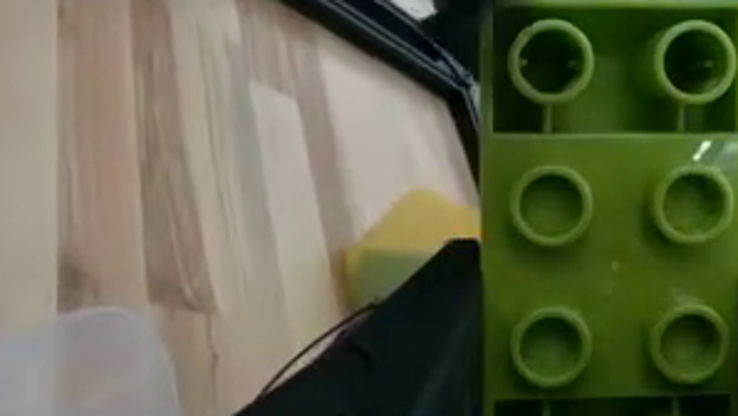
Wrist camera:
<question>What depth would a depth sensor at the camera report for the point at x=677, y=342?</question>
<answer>The point at x=677, y=342 sits about 3.6 inches away.</answer>
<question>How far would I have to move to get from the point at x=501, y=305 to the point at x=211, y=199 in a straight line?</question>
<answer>Best guess: 15.5 inches.</answer>
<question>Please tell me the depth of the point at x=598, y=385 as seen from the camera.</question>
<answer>Around 3.7 inches.</answer>
